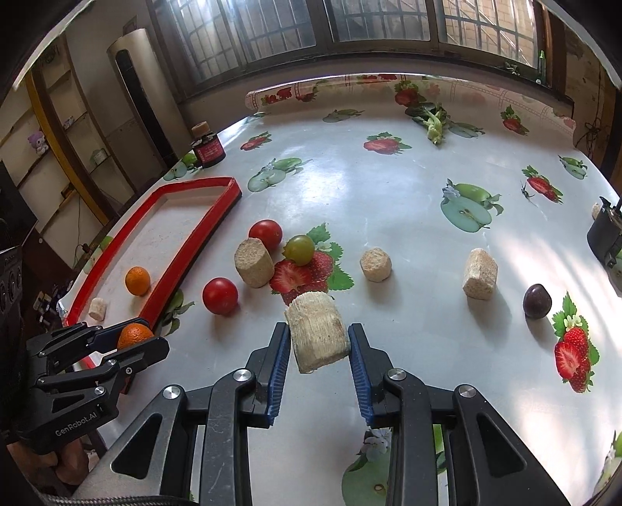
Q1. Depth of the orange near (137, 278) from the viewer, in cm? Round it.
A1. 22 centimetres

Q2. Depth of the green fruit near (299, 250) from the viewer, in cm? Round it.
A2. 20 centimetres

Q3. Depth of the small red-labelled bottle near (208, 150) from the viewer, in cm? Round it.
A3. 40 centimetres

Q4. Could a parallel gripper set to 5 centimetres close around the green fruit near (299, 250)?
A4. Yes

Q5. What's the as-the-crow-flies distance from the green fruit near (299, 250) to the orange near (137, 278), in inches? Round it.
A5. 8 inches

